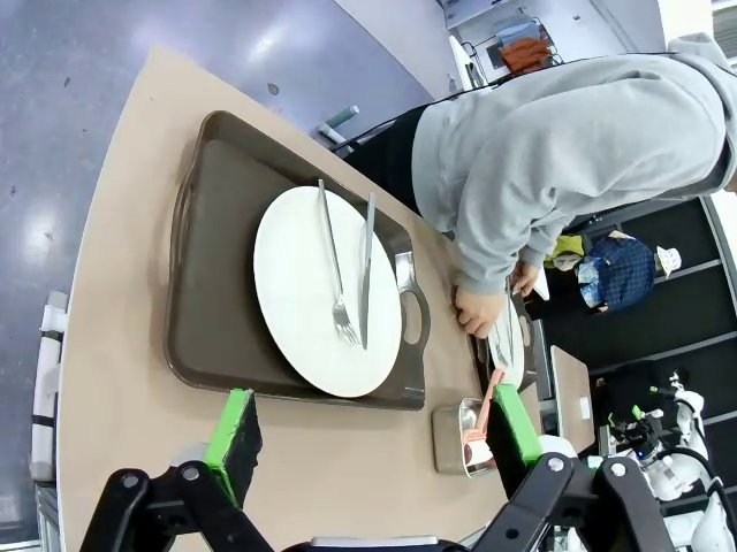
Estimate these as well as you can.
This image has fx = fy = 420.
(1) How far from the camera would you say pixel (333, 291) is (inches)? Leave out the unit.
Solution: 19.6
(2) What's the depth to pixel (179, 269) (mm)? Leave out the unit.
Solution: 344
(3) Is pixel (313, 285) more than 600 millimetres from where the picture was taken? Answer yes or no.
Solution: No
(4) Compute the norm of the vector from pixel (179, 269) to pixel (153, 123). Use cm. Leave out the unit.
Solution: 15.7
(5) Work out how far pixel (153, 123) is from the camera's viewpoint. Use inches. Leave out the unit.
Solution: 14.2
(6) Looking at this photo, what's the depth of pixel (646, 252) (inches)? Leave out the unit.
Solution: 108.2
